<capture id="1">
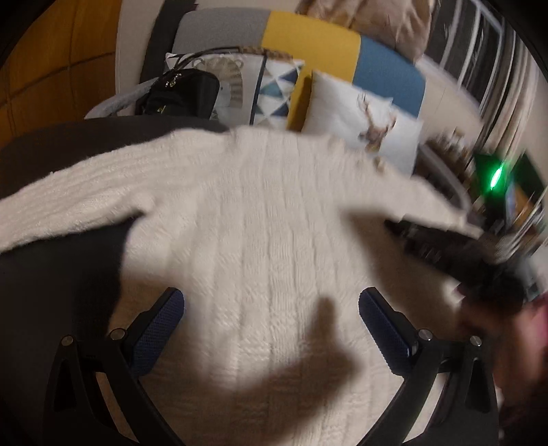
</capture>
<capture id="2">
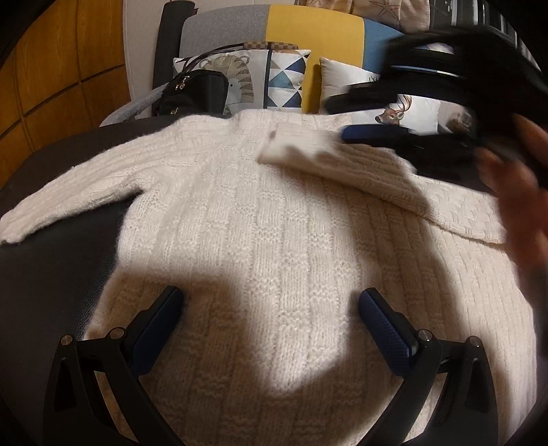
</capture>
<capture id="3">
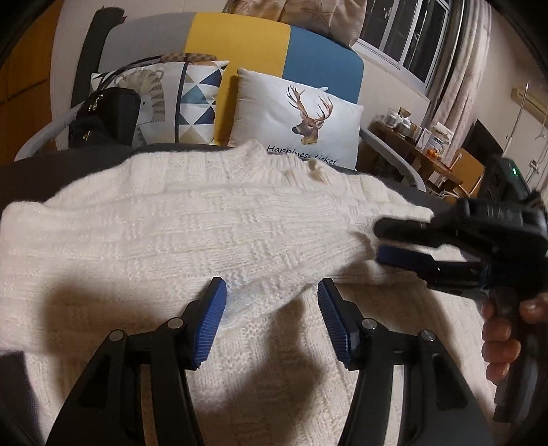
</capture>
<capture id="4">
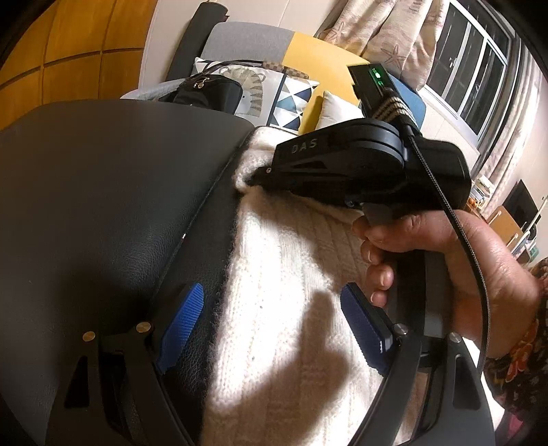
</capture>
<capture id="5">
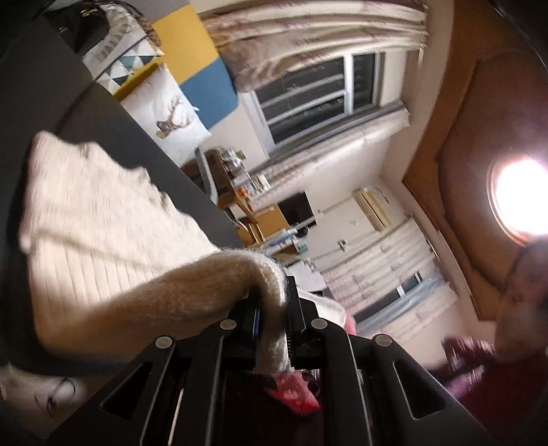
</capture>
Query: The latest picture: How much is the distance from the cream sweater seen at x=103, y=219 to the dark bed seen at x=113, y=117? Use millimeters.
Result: 303 mm
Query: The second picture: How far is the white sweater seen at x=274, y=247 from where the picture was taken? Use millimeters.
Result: 125 mm
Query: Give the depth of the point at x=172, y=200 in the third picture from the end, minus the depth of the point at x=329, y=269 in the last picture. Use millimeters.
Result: -3081 mm
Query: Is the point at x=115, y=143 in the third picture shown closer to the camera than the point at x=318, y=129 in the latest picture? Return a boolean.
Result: true
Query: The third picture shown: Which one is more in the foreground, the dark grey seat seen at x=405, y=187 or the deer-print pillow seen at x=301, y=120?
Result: the dark grey seat
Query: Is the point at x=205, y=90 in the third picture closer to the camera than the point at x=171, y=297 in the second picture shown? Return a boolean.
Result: false
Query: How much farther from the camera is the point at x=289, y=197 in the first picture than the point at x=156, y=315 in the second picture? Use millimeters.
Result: 114 mm
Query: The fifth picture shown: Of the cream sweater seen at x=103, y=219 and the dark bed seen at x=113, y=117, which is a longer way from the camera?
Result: the dark bed
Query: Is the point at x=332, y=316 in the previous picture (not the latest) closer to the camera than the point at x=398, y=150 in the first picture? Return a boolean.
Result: true
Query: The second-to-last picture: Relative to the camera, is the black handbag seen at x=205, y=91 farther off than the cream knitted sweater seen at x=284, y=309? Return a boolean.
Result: true
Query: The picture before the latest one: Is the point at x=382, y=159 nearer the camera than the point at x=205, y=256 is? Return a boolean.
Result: true
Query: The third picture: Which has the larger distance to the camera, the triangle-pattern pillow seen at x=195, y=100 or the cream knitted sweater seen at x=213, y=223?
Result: the triangle-pattern pillow
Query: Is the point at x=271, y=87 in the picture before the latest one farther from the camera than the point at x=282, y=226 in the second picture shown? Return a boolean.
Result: true
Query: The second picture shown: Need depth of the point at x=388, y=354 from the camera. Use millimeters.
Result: 72 mm
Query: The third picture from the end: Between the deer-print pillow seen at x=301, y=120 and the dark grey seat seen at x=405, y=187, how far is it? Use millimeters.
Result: 414 mm
